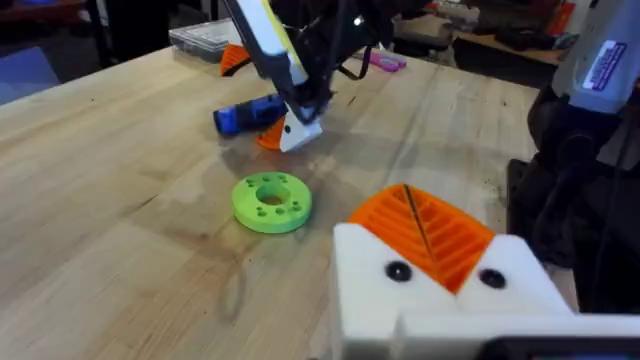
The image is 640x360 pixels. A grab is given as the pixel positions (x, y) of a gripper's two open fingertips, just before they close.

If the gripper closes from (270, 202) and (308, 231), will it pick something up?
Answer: Yes

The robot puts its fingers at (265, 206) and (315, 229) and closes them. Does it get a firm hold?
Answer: Yes

